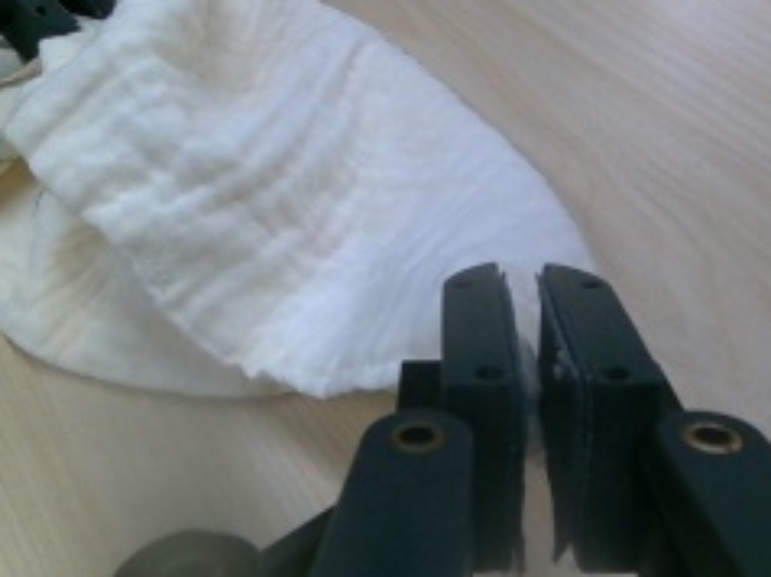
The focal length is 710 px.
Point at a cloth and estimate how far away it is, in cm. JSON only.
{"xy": [208, 205], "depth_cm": 16.2}
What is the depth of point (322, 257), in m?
0.171
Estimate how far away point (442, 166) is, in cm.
18.3
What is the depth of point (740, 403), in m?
0.154
